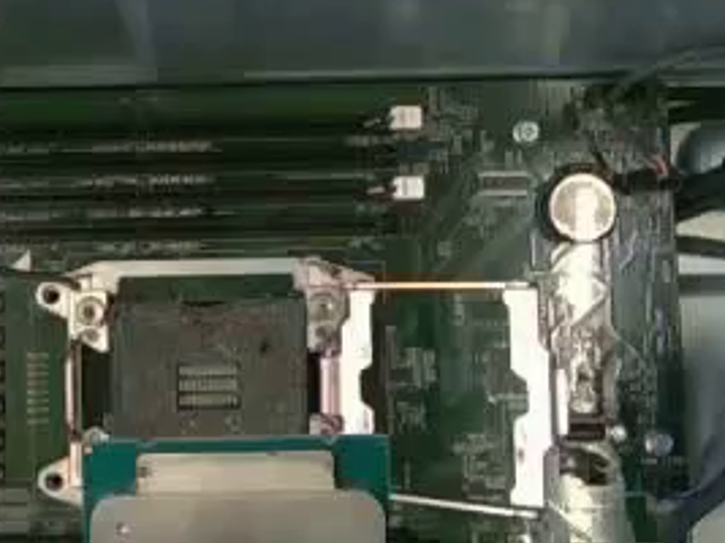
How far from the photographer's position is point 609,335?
13.56 inches

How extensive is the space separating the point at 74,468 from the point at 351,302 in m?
0.10

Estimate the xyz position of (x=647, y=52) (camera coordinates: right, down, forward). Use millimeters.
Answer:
(77, -60, 308)

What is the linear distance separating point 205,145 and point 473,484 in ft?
0.42

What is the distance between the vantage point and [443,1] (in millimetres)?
242

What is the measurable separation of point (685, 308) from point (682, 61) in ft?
0.27

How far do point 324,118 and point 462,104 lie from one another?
4.3 cm

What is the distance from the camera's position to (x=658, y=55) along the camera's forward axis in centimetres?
31.4

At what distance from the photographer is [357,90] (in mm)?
329

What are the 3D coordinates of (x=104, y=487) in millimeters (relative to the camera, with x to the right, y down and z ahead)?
(-40, 33, 164)

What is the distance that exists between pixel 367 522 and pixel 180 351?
0.545 feet

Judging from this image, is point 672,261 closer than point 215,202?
No

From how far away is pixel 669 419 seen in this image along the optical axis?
0.35 meters

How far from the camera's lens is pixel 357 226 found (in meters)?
0.33

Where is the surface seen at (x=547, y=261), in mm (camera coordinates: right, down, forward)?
(54, -4, 341)

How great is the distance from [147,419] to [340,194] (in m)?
0.09

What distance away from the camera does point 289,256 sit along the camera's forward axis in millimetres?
328

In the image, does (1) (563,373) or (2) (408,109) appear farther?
(1) (563,373)

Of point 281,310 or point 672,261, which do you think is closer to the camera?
point 281,310

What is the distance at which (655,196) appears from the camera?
34.7 centimetres

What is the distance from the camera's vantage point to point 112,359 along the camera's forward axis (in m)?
0.32
